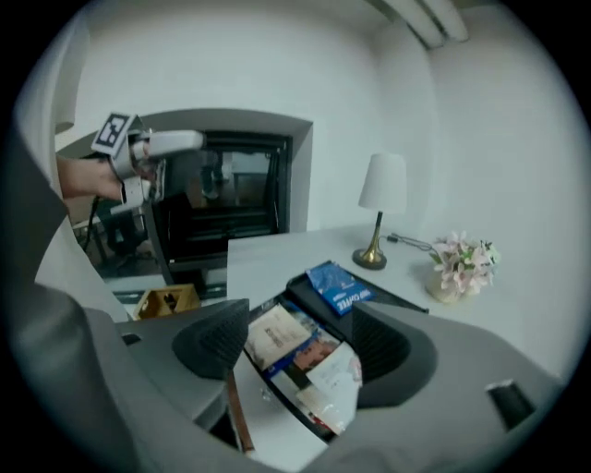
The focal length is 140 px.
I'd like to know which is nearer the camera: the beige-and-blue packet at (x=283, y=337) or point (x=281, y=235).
beige-and-blue packet at (x=283, y=337)
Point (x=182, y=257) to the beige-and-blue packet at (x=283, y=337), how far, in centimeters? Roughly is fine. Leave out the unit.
107
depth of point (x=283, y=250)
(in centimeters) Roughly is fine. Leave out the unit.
55
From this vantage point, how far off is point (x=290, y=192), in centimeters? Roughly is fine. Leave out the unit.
95
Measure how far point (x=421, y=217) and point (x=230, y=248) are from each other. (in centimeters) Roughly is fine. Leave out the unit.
105
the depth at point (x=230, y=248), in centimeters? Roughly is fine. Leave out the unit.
54
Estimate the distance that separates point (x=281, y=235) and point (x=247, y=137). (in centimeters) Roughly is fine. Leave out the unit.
63
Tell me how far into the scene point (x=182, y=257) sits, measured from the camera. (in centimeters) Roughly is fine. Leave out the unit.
86
